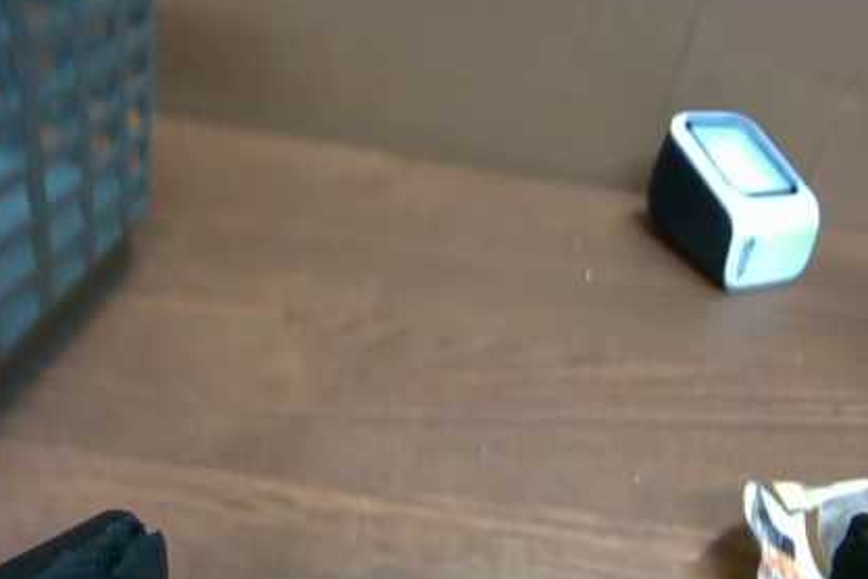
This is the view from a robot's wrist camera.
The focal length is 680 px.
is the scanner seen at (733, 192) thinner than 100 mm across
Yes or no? no
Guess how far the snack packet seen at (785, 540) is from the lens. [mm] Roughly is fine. ~267 mm
